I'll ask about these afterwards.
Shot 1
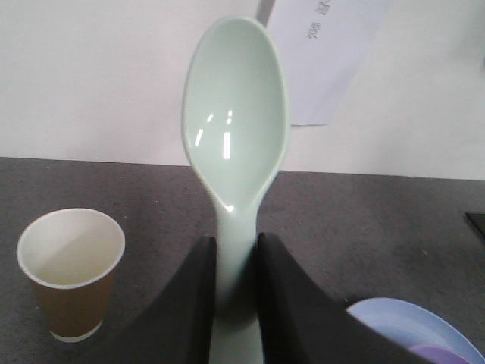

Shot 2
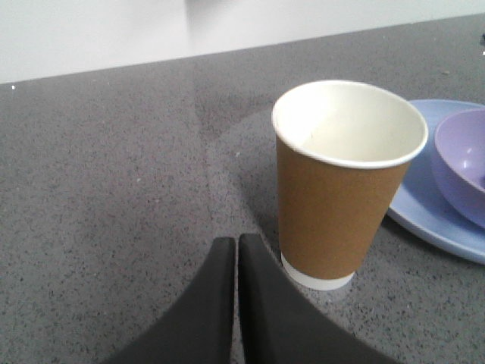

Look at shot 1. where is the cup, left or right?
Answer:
left
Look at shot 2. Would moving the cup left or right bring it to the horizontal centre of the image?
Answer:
left
